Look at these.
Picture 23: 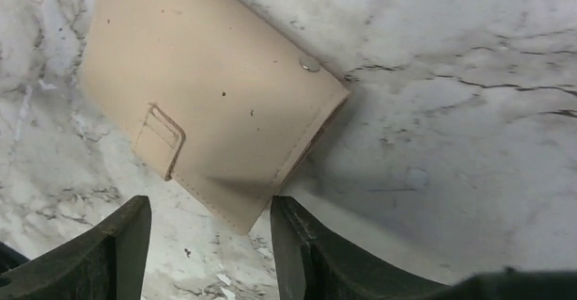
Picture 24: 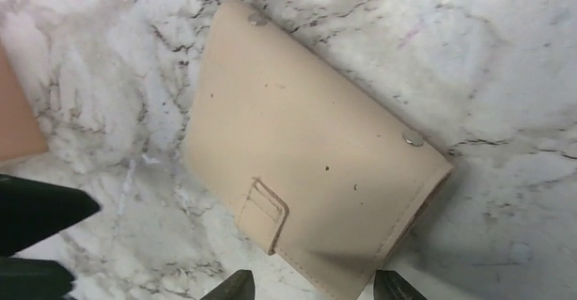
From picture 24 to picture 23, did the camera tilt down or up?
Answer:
down
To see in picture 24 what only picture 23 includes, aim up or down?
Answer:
down
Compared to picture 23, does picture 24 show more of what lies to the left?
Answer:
yes
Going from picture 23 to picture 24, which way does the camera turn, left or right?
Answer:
left
